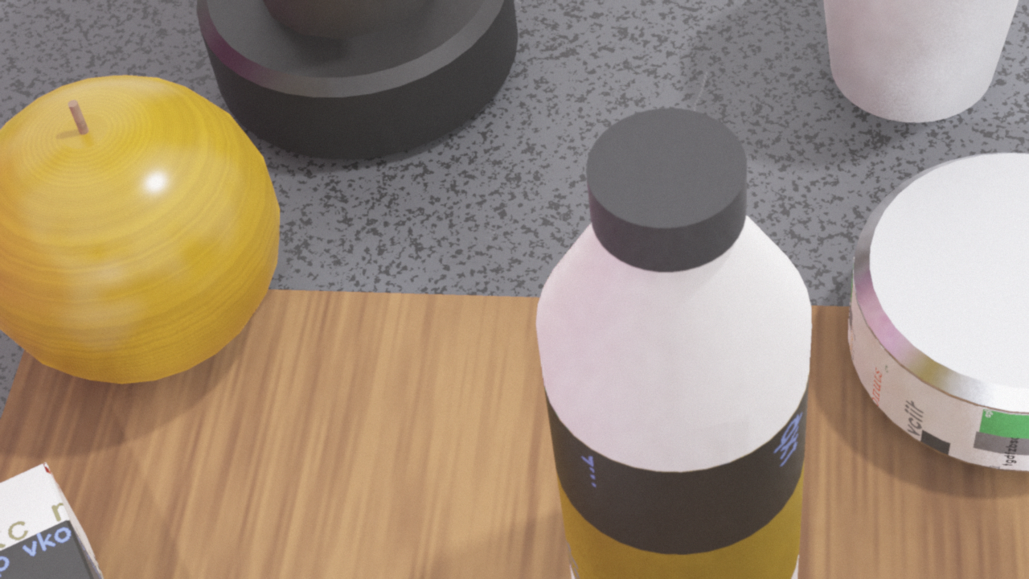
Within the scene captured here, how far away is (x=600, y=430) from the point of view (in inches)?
14.34

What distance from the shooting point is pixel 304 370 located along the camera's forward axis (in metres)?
0.505

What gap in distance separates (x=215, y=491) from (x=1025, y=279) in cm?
21.8

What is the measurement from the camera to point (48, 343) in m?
0.467

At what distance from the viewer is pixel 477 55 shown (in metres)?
0.541

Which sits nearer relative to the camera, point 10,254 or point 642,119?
point 642,119

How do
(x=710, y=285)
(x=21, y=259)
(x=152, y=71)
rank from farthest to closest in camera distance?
(x=152, y=71), (x=21, y=259), (x=710, y=285)

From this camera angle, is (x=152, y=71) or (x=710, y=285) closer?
(x=710, y=285)

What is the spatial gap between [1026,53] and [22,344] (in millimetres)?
310

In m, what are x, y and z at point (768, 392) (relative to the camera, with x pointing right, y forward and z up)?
(0.050, 0.357, -0.020)

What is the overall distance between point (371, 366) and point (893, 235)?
5.79 inches

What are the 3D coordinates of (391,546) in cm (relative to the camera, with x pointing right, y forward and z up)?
(-3.2, 46.7, -6.6)

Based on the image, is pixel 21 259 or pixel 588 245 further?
pixel 21 259

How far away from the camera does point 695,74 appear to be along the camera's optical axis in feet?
1.846

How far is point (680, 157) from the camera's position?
13.30 inches

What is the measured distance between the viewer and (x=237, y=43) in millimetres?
540

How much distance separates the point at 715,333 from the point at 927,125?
0.218m

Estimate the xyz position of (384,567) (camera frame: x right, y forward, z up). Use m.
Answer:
(-0.033, 0.464, -0.071)

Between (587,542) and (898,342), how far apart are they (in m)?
0.100

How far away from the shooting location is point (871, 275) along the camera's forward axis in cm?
46.3

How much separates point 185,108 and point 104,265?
0.163ft

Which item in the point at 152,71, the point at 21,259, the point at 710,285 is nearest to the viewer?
the point at 710,285

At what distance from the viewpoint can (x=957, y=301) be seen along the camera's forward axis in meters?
0.455
